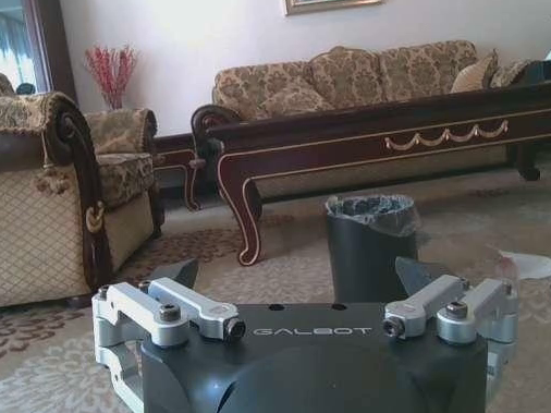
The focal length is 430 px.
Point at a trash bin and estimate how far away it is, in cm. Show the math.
Position in the image: (372, 228)
Edge pixels: (329, 249), (415, 247)
Apparent size = √((415 - 329)² + (249 - 247)²) = 86 px
True size ≈ 19.9 cm
Distance = focal length · true size / apparent size = 430 · 19.9 / 86 = 99.5 cm
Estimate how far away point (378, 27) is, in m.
3.558
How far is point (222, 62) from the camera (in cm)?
352.8
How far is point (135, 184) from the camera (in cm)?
170.4
